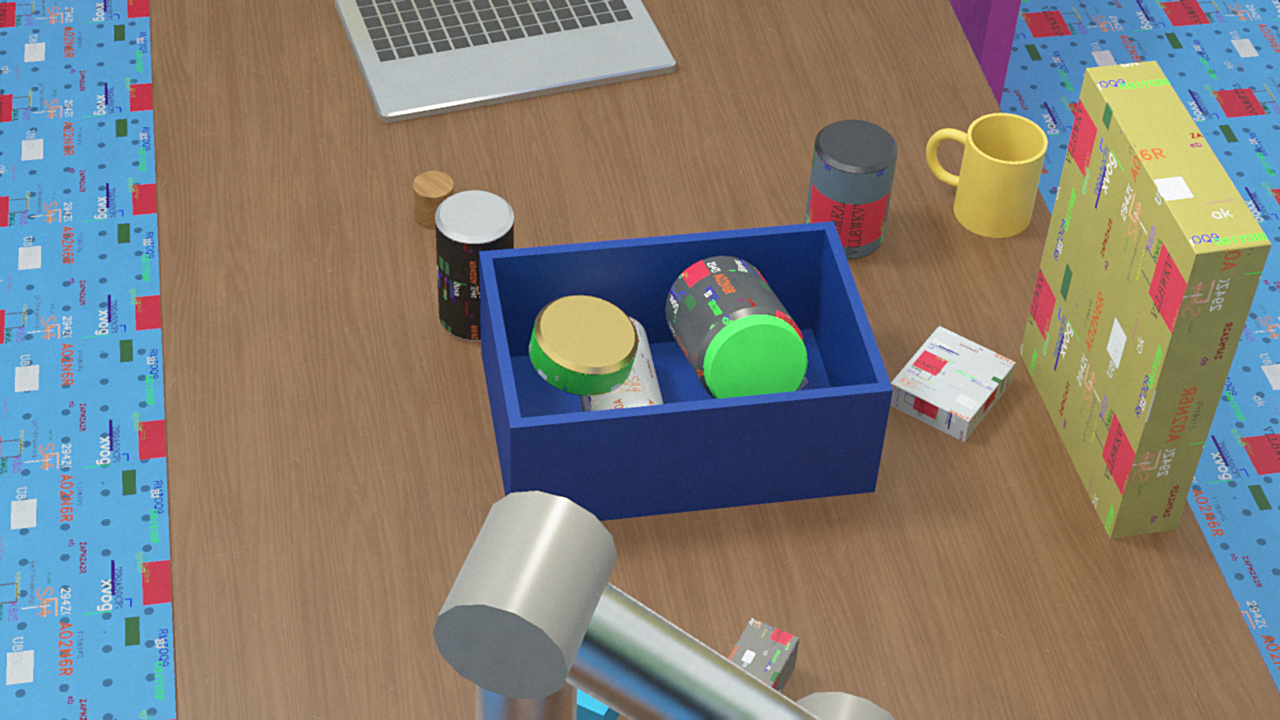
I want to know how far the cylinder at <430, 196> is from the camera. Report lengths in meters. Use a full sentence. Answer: Measured from the camera, the cylinder at <430, 196> is 1.93 metres away.
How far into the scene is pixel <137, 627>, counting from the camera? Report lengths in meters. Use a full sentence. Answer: As far as I can tell, pixel <137, 627> is 2.64 metres from the camera.
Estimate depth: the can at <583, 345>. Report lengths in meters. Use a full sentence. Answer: The distance between the lens and the can at <583, 345> is 1.70 metres.
